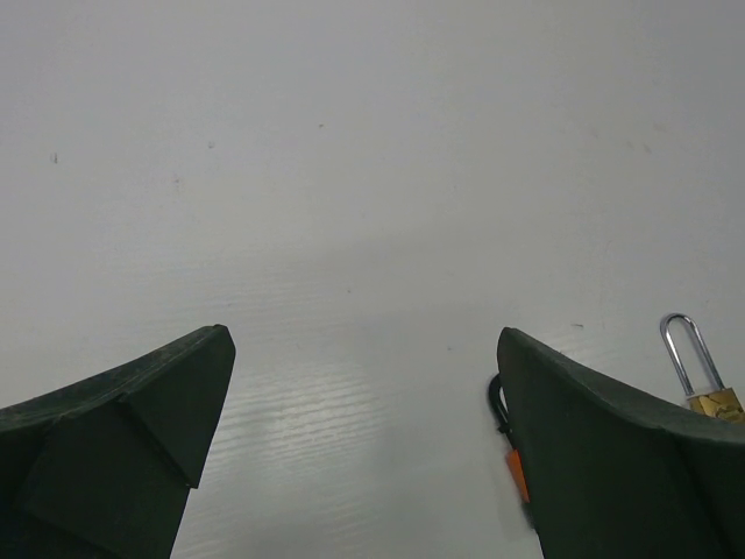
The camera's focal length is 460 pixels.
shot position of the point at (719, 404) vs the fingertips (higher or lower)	Lower
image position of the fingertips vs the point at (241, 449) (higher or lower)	Higher
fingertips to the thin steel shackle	27 centimetres
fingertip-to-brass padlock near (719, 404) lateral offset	Right by 22 centimetres
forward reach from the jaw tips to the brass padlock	4 centimetres
